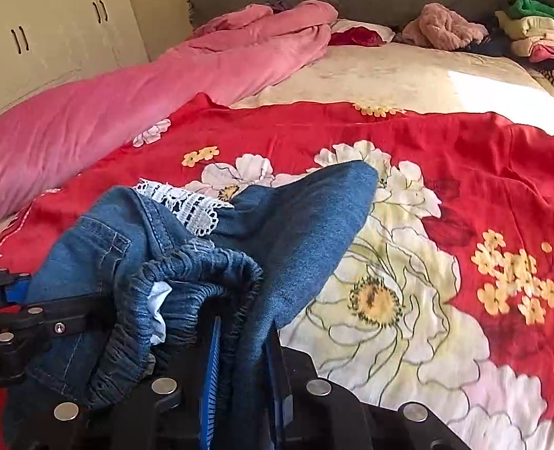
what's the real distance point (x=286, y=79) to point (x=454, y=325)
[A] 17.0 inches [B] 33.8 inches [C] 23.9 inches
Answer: B
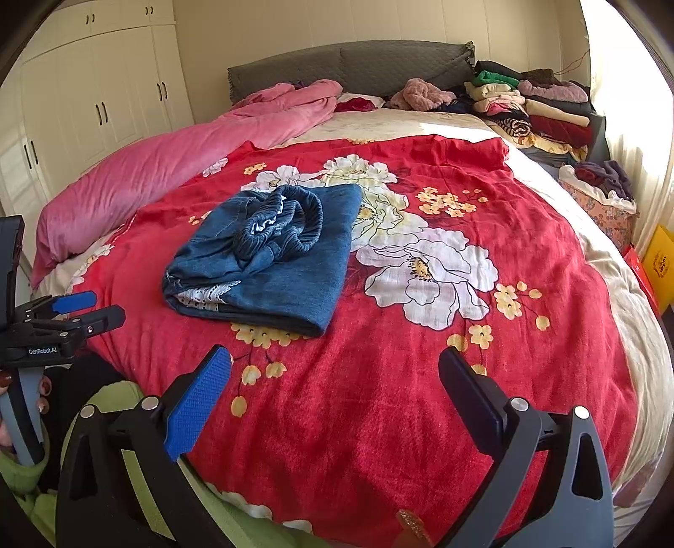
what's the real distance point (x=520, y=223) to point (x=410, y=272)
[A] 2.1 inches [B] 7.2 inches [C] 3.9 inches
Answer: B
